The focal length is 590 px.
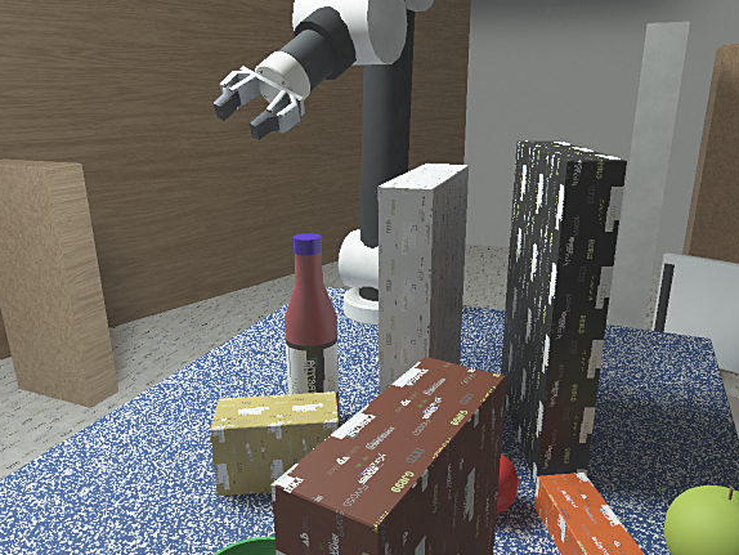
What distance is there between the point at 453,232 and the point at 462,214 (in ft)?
0.175

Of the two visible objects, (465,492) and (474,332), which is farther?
(474,332)

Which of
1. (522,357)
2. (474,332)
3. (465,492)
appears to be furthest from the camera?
(474,332)

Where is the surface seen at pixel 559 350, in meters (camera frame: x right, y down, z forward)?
(0.177, 0.069, 0.546)

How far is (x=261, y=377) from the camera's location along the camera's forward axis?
821 mm

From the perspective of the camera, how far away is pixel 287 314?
652 mm

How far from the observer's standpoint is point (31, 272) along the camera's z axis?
2.451 meters

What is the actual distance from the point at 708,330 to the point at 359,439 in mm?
1685

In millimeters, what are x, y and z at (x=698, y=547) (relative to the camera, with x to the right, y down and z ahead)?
(251, 206, 442)

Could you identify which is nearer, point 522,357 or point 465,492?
point 465,492

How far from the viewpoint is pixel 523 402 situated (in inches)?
25.41

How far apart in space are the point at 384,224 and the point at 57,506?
0.420 metres

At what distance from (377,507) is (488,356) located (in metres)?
0.648

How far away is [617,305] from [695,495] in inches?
71.38

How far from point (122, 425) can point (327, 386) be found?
0.258 metres

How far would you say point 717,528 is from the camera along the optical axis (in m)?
0.439

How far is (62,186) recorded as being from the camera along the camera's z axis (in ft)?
7.580

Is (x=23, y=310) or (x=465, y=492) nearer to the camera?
(x=465, y=492)

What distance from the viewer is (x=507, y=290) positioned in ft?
2.389

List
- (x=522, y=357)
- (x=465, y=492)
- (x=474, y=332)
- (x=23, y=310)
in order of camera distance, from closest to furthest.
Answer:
(x=465, y=492), (x=522, y=357), (x=474, y=332), (x=23, y=310)

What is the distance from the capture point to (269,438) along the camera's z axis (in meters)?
0.566

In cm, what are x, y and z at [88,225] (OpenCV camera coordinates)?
(-116.4, -21.3, 244.1)

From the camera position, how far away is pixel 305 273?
2.086 ft
